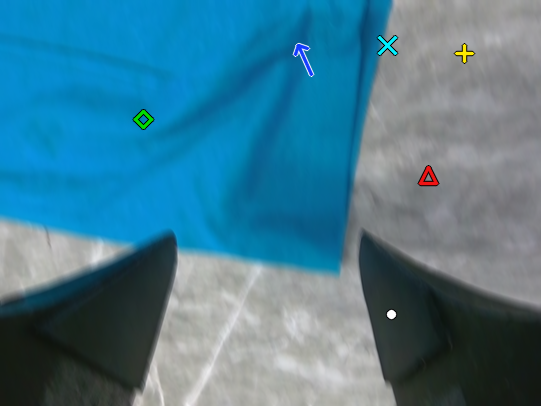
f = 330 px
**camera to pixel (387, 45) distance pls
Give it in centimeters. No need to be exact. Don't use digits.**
fifteen centimetres

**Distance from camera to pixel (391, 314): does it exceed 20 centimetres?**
no

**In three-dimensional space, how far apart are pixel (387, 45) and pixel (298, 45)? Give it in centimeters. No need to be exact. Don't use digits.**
four centimetres

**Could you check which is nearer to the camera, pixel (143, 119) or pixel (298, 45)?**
pixel (298, 45)

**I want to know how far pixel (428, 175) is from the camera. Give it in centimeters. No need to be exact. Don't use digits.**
seventeen centimetres

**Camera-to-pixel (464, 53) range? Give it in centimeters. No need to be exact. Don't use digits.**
fifteen centimetres

